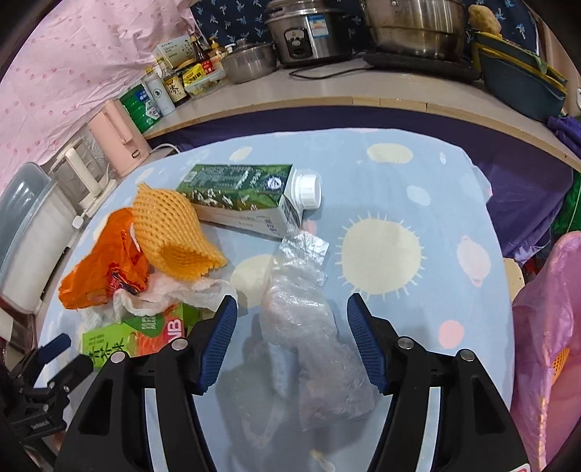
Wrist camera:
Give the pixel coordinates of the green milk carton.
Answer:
(243, 200)
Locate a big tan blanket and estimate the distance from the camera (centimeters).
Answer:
The camera can't see the big tan blanket from here.
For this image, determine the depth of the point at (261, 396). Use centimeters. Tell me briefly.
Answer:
Close to 11.7 cm.
